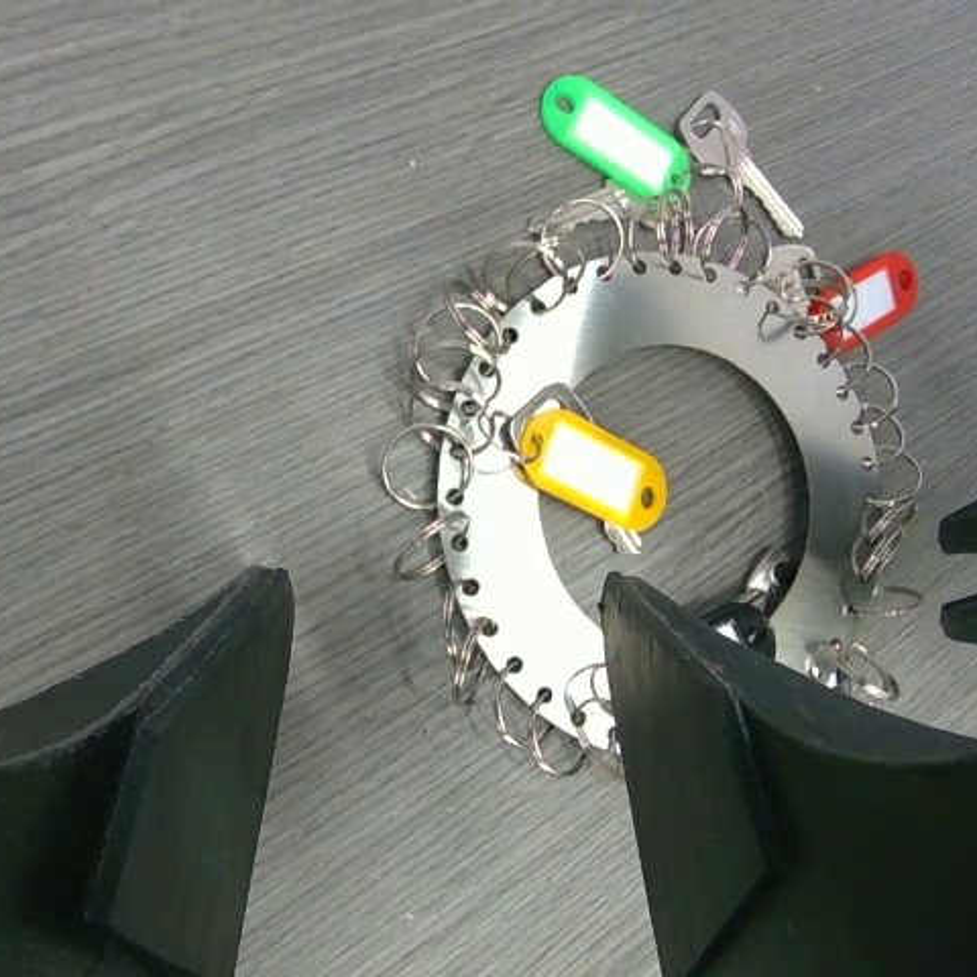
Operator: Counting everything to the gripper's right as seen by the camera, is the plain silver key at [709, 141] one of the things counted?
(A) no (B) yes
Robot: B
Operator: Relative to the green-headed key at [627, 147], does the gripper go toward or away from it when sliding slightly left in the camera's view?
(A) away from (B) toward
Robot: A
